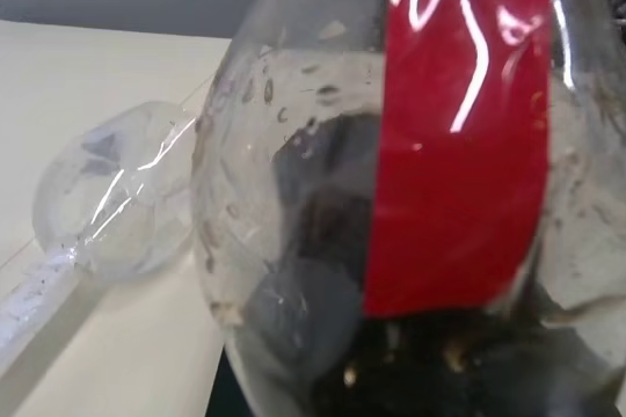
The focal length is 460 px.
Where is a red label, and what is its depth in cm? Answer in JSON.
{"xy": [463, 172], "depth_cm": 6.8}
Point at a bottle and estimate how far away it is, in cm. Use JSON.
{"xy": [429, 189], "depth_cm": 6.9}
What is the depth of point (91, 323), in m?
0.20
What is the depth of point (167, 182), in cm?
22.5
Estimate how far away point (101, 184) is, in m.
0.20
